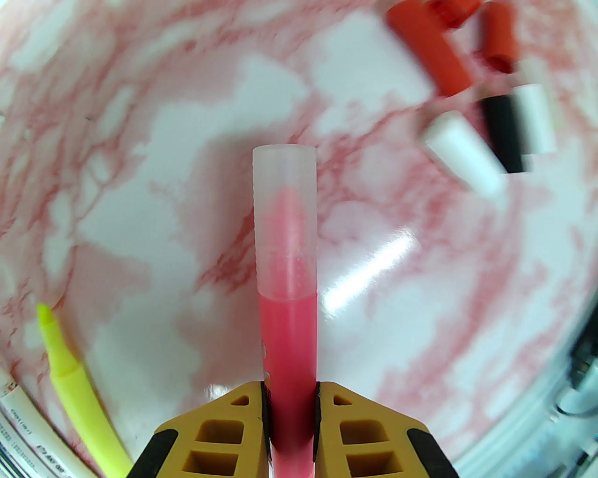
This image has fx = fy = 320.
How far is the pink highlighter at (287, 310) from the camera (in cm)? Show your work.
Actual size ≈ 1.4 cm
Opposite edges: (260, 311), (317, 310)
Size in pixels = √((317 - 260)² + (311 - 310)²) = 57 px
Depth = focal length · actual size / size in pixels = 320 · 1.4 / 57 = 7.9 cm
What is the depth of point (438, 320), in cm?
11.2
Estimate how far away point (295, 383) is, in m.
0.08
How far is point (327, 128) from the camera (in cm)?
9.4
